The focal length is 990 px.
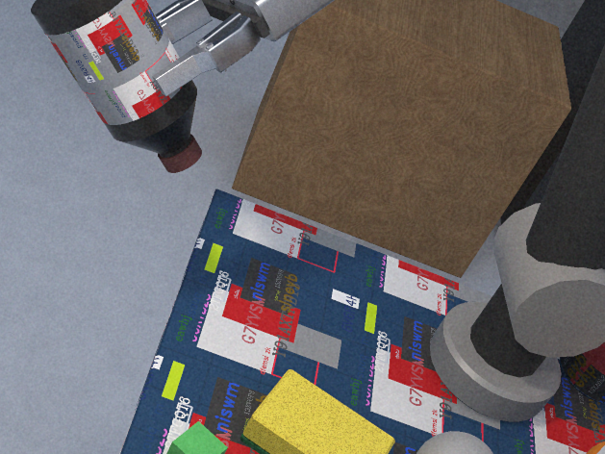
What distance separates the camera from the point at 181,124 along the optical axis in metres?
0.69

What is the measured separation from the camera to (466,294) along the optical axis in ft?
3.20

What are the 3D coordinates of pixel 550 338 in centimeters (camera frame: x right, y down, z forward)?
(20.1, 9.0, 80.2)

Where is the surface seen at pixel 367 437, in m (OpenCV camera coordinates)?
(0.049, 0.159, 0.745)

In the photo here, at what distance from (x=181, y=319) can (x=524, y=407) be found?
30.2cm

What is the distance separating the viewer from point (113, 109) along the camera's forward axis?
2.195 feet

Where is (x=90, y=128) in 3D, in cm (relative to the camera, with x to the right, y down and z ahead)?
(-46.7, -21.7, 218.6)

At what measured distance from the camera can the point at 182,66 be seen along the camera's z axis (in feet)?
2.16

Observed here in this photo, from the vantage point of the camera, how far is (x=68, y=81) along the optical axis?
228.6cm

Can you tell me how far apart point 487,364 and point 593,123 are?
246 mm

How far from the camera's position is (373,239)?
223.5cm

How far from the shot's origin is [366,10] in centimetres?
195.8

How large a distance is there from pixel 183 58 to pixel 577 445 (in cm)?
49.0

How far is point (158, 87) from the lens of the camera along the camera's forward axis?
26.19 inches

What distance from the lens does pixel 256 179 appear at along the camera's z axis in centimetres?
218.0

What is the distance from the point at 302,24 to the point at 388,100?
0.772ft
